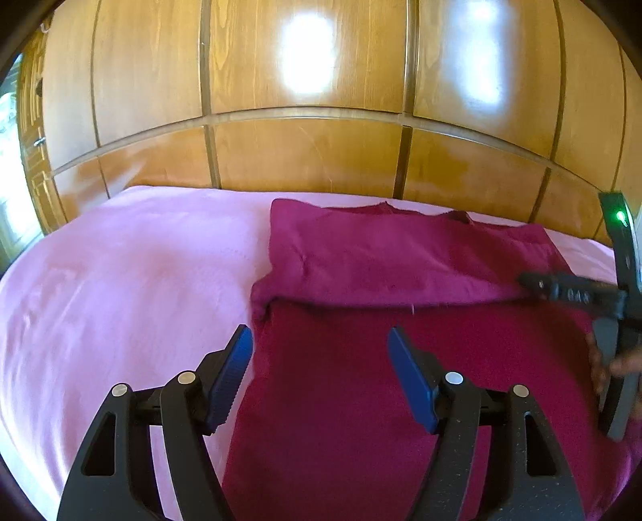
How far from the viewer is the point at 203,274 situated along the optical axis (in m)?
0.24

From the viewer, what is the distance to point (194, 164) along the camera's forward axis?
0.43 metres

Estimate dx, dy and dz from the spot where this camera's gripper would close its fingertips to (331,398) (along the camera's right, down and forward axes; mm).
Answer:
(6, 42, 1)

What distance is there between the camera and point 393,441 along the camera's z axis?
110 mm

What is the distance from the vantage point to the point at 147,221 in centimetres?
33.4

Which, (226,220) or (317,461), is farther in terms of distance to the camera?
(226,220)

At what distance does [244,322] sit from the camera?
0.624ft

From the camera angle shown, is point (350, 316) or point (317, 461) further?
point (350, 316)

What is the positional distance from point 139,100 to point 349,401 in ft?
2.04

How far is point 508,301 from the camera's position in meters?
0.18

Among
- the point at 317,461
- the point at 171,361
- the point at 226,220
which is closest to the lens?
the point at 317,461

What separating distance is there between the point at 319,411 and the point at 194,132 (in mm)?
504

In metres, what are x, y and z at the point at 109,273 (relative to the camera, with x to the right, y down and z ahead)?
(-0.269, 0.006, 0.229)

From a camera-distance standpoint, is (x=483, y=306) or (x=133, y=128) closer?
(x=483, y=306)

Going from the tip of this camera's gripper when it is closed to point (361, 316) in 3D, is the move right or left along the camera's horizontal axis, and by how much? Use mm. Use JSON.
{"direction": "right", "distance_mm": 29}

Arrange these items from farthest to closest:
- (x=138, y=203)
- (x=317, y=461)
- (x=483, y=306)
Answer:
(x=138, y=203)
(x=483, y=306)
(x=317, y=461)

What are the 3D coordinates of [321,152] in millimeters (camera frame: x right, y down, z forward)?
(0, -213, 419)

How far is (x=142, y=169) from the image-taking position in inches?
16.93

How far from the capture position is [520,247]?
23.7 cm

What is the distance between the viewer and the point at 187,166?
436 millimetres

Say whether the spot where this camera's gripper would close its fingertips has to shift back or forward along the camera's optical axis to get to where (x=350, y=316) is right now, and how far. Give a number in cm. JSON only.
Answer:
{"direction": "forward", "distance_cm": 4.6}

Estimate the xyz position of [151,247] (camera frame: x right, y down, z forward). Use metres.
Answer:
(-0.226, -0.028, 0.274)

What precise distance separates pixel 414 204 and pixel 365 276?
1.004 ft

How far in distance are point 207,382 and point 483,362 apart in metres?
0.18

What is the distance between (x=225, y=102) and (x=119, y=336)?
41.4 cm

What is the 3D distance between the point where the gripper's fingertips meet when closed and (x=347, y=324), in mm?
45

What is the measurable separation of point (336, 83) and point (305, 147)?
135 mm
